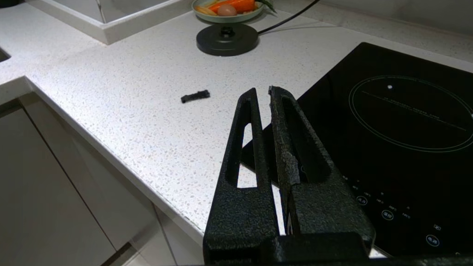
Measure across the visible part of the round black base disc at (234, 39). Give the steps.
Actual size ≈ 13.7 cm
Endpoints: (196, 39), (257, 39)
Size in pixels = 257 - 196 = 61 px
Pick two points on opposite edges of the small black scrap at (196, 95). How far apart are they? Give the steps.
Actual size ≈ 5.0 cm
Endpoints: (180, 99), (209, 93)
Size in pixels = sqrt((209 - 180)^2 + (99 - 93)^2) = 30 px
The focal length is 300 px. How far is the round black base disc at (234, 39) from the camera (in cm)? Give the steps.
Distance from the camera = focal length * actual size / size in pixels = 300 * 13.7 / 61 = 67.4 cm
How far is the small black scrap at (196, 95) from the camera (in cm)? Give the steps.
Distance from the camera = focal length * actual size / size in pixels = 300 * 5.0 / 30 = 50.0 cm
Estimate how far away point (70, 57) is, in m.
0.642
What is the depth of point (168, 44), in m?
0.676
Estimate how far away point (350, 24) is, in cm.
70.5
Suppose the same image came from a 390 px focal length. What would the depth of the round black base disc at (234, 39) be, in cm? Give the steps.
Distance from the camera = focal length * actual size / size in pixels = 390 * 13.7 / 61 = 87.6 cm
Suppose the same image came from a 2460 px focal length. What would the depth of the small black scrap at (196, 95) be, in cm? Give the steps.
Distance from the camera = focal length * actual size / size in pixels = 2460 * 5.0 / 30 = 410.0 cm
